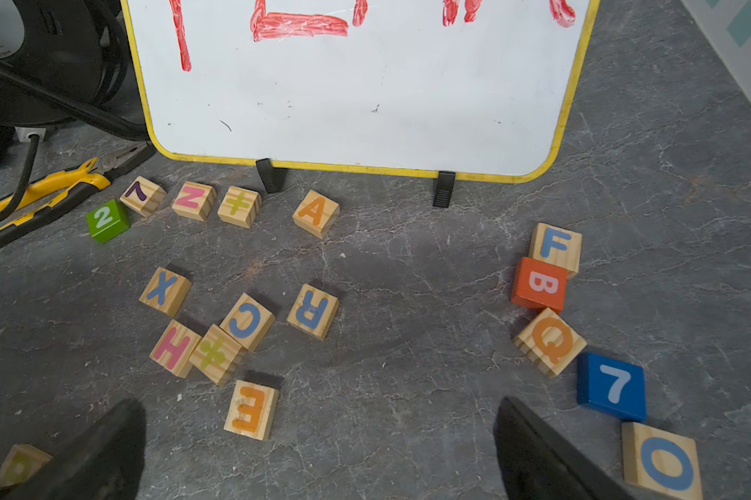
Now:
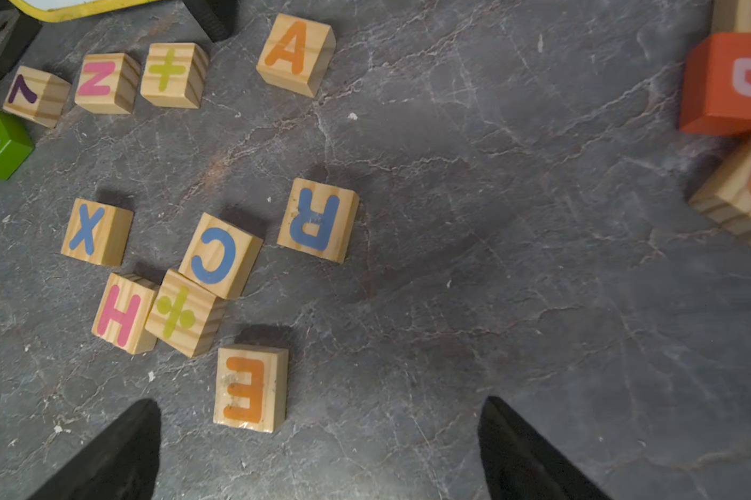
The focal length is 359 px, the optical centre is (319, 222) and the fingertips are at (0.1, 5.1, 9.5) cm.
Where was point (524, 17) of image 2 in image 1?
[442, 224]
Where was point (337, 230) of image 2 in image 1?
[324, 319]
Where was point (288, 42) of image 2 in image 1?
[313, 206]
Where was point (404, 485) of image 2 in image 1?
[339, 492]
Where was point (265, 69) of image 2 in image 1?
[297, 217]
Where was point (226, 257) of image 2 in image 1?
[253, 323]
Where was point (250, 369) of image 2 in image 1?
[255, 396]
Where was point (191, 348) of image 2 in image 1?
[218, 377]
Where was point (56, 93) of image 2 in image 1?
[158, 197]
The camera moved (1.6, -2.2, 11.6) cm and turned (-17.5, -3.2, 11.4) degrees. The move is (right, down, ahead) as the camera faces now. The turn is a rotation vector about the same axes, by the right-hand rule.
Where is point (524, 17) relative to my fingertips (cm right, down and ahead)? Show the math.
In image 1: (442, 224)
Lens distortion: small
Corrected for the turn = (442, 224) rotated by (17.5, 3.2, -11.4) degrees = (459, 81)
Parallax in x = 459 - 524 = -65 px
Pixels from centre = 459 - 319 = 140 px
Depth = (focal length · move right - pixels from centre · move ahead) / parallax = (359 · 1.6 - 140 · 11.6) / (-65) = (574.4 - 1624) / (-65) = -1049.6 / (-65) = 16.1 cm
Right of the camera ≈ 9.2 cm
Down from the camera ≈ -8.5 cm
From the fingertips = (right, down, depth) - fingertips = (9.2, -8.5, 16.1) - (0.1, 5.1, 9.5) = (9.1, -13.6, 6.6) cm
Between the fingers? no
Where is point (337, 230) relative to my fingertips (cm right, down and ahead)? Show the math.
In image 1: (324, 319)
Lens distortion: small, but non-square pixels can throw off triangulation
Depth by eye ≈ 15.6 cm
Right of the camera = (x - centre x) · depth / focal length = (337 - 319) · 15.6 / 359 = 0.8 cm
Down from the camera = (y - centre y) · depth / focal length = (230 - 222) · 15.6 / 359 = 0.3 cm
From the fingertips = (right, down, depth) - fingertips = (0.8, 0.3, 15.6) - (0.1, 5.1, 9.5) = (0.7, -4.8, 6.1) cm
Between the fingers? no
